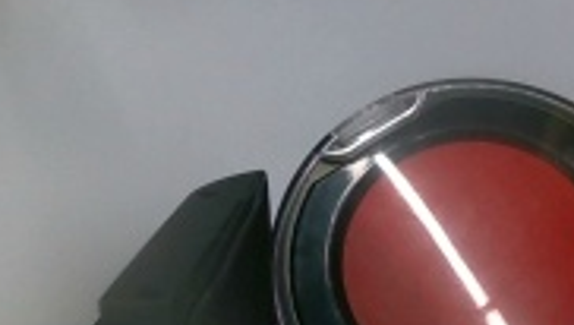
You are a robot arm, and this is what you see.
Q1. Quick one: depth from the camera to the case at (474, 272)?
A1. 8.4 centimetres.

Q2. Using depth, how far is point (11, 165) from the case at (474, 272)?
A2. 19.4 centimetres.

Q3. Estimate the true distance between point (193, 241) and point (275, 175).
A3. 13.1 centimetres.

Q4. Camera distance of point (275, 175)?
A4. 21.3 centimetres.

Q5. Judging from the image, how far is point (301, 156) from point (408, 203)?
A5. 12.8 centimetres.

